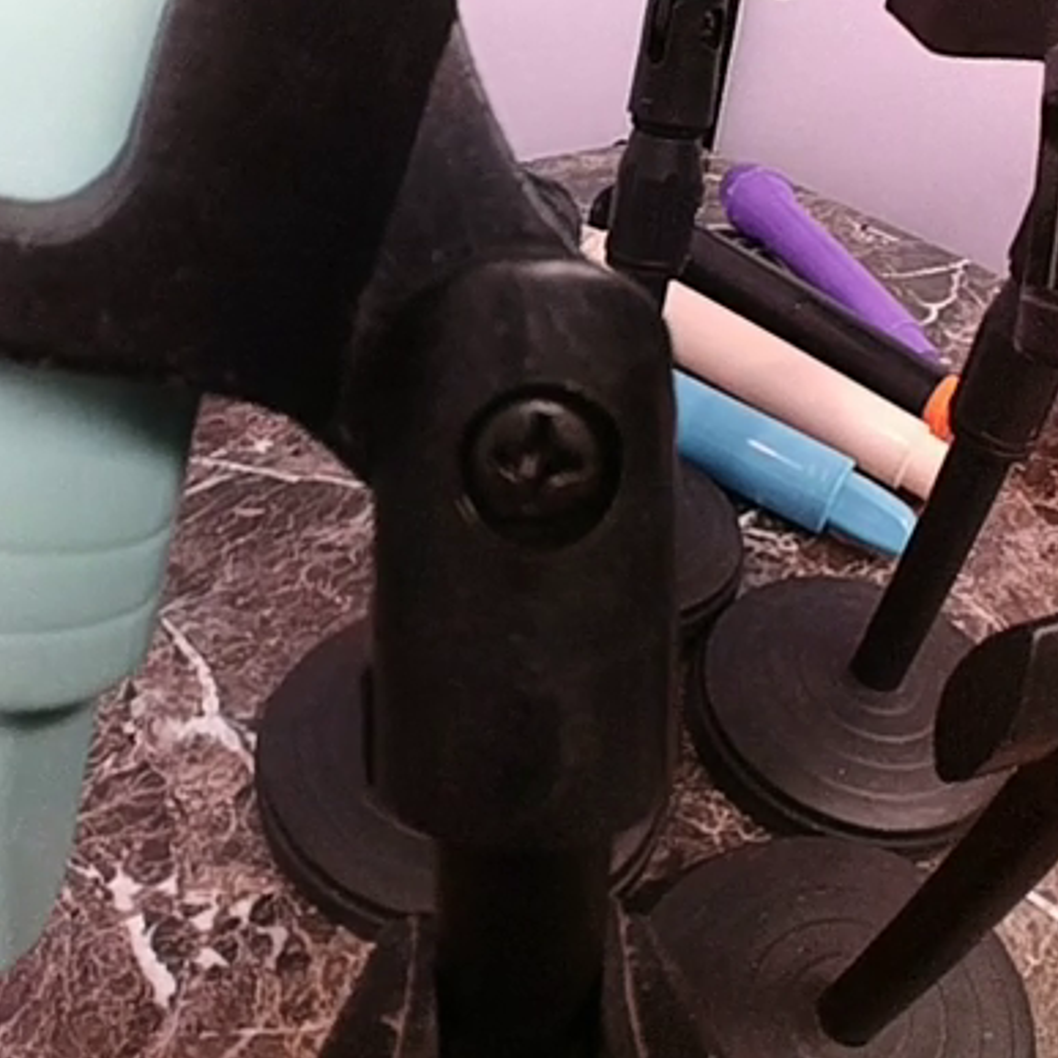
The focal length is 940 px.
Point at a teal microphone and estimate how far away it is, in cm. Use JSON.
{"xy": [796, 477], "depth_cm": 34.2}
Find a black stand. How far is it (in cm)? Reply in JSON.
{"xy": [821, 676], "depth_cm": 26.3}
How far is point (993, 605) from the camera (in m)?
0.324
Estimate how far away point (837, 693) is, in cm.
25.7
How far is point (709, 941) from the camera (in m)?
0.192
